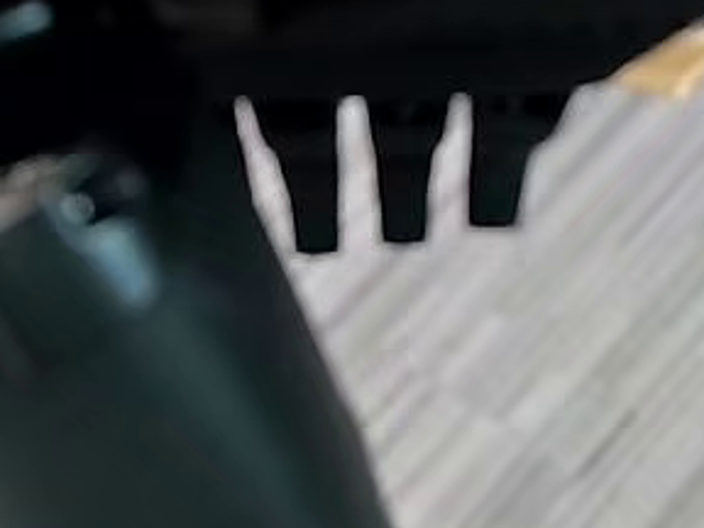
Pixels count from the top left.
Question: Could you figure out which of the point at <297, 81> and the point at <438, 392> is farther away?
Answer: the point at <438, 392>

Question: Let me know the depth of the point at <160, 343>.
Answer: about 7.5 cm

Question: What's the z-distance of the point at <187, 328> from the camera?
Answer: about 7.6 cm

Question: What's the range from the camera to the point at <23, 262>?
Answer: about 6.7 cm

Question: How far would I have to move to get from the point at <94, 306> to the point at <187, 328> in a straight line?
Answer: about 1.0 cm

Question: How far back from the lens is the point at <94, 306>?
Answer: about 7.0 cm

Question: How far apart, point to point, are the point at <160, 343> and the point at <297, 81>?
Answer: about 2.9 cm

